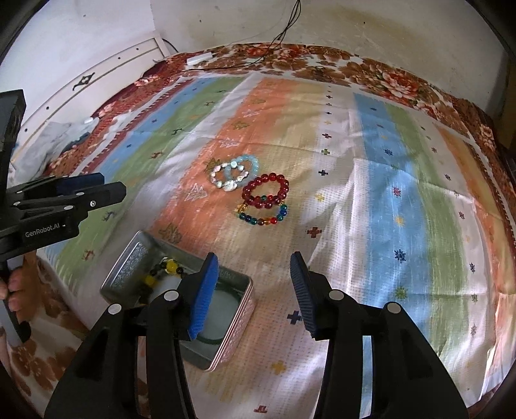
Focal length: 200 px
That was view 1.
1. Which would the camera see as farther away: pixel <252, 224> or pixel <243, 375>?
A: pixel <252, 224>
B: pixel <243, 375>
A
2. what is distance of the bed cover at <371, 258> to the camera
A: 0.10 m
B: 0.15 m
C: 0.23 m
C
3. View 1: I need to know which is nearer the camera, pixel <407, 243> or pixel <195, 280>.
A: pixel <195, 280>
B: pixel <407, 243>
A
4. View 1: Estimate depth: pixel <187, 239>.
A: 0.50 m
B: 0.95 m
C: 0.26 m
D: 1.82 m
C
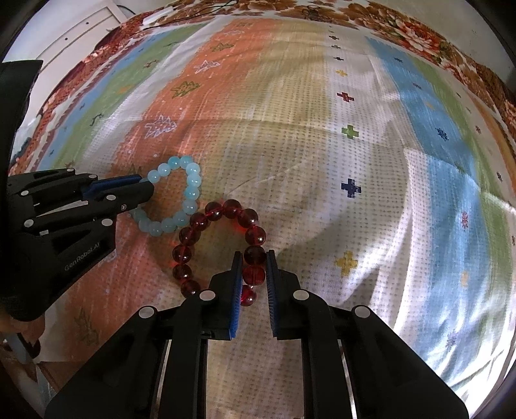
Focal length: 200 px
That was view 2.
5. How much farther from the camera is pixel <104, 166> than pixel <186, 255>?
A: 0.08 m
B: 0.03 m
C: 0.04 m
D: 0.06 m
C
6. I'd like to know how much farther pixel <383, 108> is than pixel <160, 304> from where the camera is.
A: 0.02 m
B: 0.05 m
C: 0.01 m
B
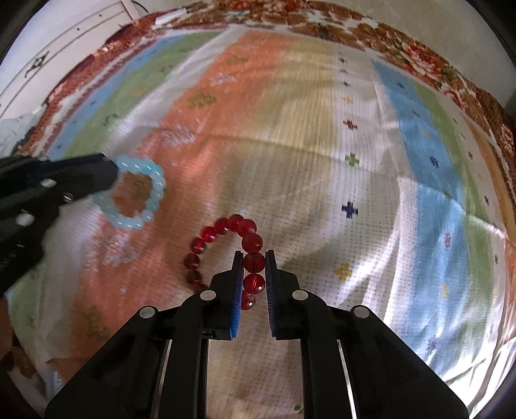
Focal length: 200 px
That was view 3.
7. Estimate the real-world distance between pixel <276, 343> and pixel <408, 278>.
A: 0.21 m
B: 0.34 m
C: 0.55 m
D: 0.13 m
D
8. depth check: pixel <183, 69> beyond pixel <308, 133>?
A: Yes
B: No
A
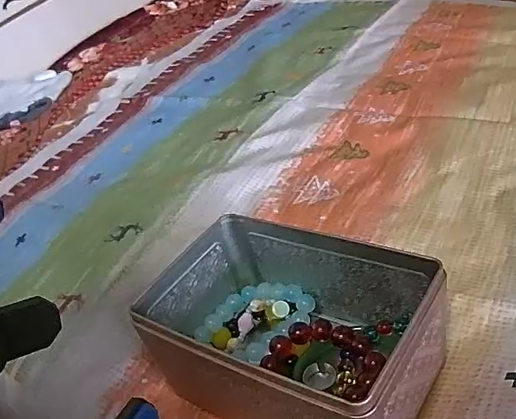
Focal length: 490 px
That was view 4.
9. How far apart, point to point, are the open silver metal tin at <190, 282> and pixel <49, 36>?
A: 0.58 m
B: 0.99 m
B
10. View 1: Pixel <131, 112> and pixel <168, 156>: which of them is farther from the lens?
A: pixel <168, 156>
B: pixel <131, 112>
B
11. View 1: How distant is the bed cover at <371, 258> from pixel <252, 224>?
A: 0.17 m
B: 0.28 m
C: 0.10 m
A
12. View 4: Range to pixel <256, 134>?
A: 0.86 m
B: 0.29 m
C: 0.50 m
C
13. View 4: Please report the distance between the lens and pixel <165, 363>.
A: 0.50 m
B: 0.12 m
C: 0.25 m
C
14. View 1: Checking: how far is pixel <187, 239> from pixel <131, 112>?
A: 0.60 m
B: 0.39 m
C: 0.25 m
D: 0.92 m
A
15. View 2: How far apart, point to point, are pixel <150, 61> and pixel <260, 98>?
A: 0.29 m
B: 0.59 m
A
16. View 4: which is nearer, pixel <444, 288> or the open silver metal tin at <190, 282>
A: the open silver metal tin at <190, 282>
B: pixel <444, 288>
B
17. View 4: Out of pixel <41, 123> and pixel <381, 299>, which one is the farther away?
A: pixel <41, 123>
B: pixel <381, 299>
A
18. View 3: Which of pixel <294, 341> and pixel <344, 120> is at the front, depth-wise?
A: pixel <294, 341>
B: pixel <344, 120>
A
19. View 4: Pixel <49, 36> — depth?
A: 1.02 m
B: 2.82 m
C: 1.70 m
A
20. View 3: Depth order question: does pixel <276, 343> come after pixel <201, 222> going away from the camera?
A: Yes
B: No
B
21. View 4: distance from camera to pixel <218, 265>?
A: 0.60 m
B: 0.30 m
B
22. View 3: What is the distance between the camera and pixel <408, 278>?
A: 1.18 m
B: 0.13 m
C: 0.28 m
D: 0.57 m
B
